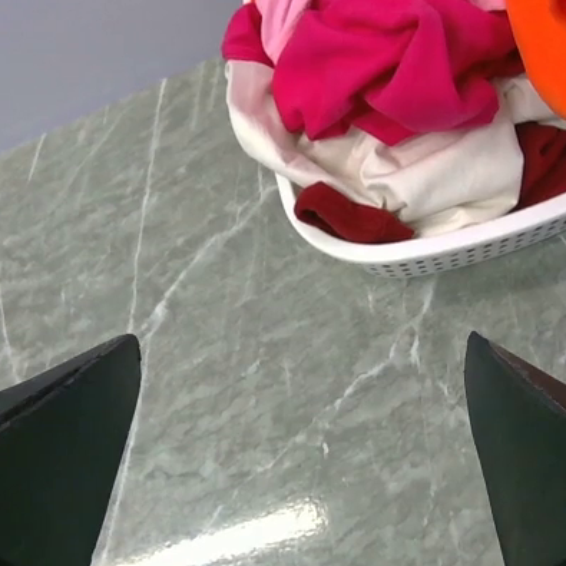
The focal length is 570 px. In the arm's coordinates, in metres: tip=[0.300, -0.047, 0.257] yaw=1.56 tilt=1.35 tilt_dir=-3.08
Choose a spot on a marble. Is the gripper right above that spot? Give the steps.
Marble: at (300, 487)
Going straight down, the gripper lands at: (428, 476)
Gap right in the picture ≈ -0.087 m
Gap up in the picture ≈ -0.005 m
Picture right, in the arm's axes = (cos(yaw), sin(yaw)) = (cos(1.56), sin(1.56)) = (0.011, 1.000)
Picture up, in the arm's axes = (-sin(yaw), cos(yaw)) = (-1.000, 0.011)
Move = gap right × picture right + gap up × picture up = -0.087 × (0.011, 1.000) + (-0.005) × (-1.000, 0.011) = (0.004, -0.087) m
New position = tip + move = (0.300, -0.047) + (0.004, -0.087) = (0.304, -0.134) m
Length of the move = √(0.004² + (-0.087)²) = 0.087 m
Lined up (within 0.02 m)? 0.087 ≥ 0.02, so no
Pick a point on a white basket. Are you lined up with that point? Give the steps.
White basket: at (506, 234)
Going straight down, the gripper lands at: (428, 476)
Gap right in the picture ≈ 0.066 m
Gap up in the picture ≈ 0.124 m
Picture right, in the arm's axes = (cos(yaw), sin(yaw)) = (cos(1.56), sin(1.56)) = (0.011, 1.000)
Picture up, in the arm's axes = (-sin(yaw), cos(yaw)) = (-1.000, 0.011)
Move = gap right × picture right + gap up × picture up = 0.066 × (0.011, 1.000) + 0.124 × (-1.000, 0.011) = (-0.123, 0.067) m
New position = tip + move = (0.300, -0.047) + (-0.123, 0.067) = (0.177, 0.020) m
Length of the move = √((-0.123)² + 0.067²) = 0.140 m
Lined up (within 0.02 m)? 0.140 ≥ 0.02, so no
